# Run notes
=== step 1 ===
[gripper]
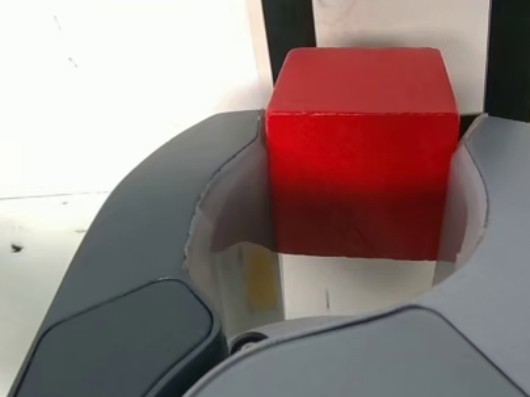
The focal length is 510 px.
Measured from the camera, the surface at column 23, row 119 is 0.21 meters away.
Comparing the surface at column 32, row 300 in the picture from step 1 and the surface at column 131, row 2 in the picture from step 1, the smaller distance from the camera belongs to the surface at column 131, row 2 in the picture from step 1.
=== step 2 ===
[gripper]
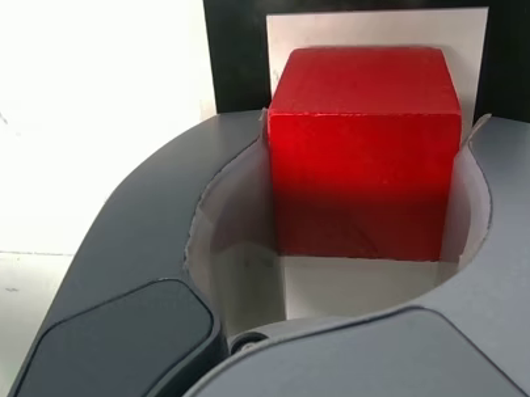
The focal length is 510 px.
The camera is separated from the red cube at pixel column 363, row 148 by 0.11 meters.
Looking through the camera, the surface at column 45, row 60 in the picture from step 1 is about 0.20 meters away.
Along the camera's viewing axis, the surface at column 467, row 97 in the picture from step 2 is 0.15 meters out.
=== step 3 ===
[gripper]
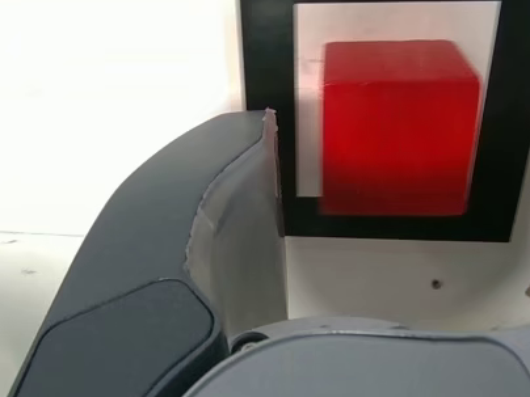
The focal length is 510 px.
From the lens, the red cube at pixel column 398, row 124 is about 0.13 meters away.
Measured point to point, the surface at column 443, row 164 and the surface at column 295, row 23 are 0.06 meters apart.
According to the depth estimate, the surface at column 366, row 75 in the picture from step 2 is 0.12 meters from the camera.
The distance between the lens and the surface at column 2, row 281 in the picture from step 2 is 0.22 meters.
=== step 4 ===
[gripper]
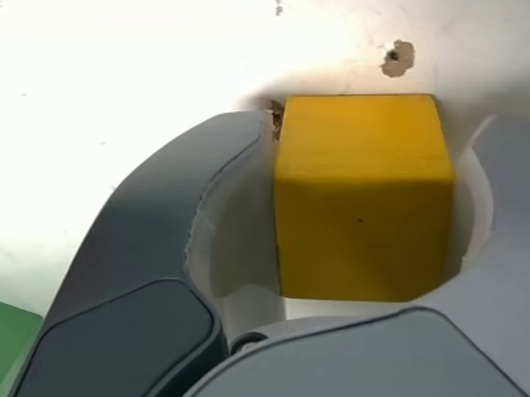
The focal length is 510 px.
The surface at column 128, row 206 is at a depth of 0.09 meters.
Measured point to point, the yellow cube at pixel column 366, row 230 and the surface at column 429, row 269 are 0.02 meters apart.
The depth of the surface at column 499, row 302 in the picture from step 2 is 0.07 meters.
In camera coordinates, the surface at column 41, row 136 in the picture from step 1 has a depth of 0.22 meters.
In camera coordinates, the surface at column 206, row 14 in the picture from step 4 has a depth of 0.13 meters.
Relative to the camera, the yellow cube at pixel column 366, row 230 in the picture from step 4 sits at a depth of 0.12 meters.
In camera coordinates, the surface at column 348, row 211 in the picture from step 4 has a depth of 0.12 meters.
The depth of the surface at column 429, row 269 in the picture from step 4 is 0.12 meters.
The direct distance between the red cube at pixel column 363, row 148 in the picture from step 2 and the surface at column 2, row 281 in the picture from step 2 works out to 0.18 meters.
